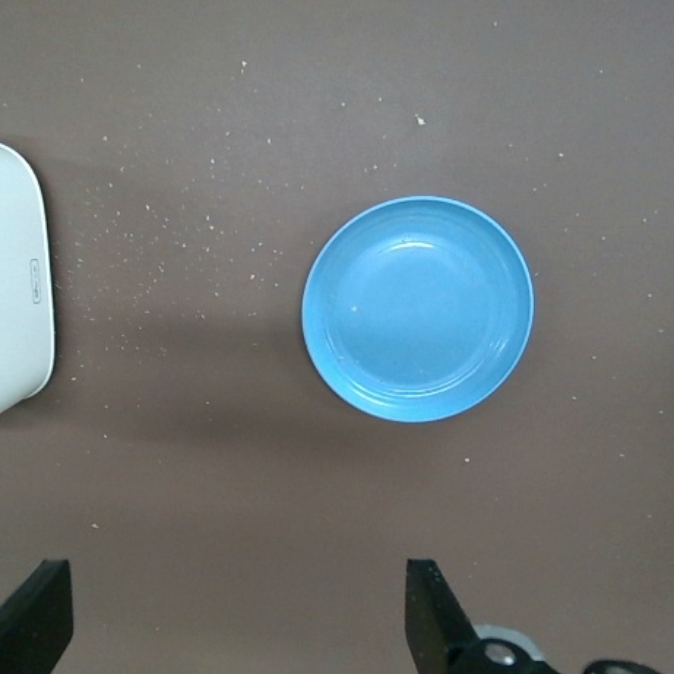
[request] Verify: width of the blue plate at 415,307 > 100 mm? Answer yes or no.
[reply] Yes.
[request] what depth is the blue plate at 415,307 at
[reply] Somewhere near 50.5 cm.
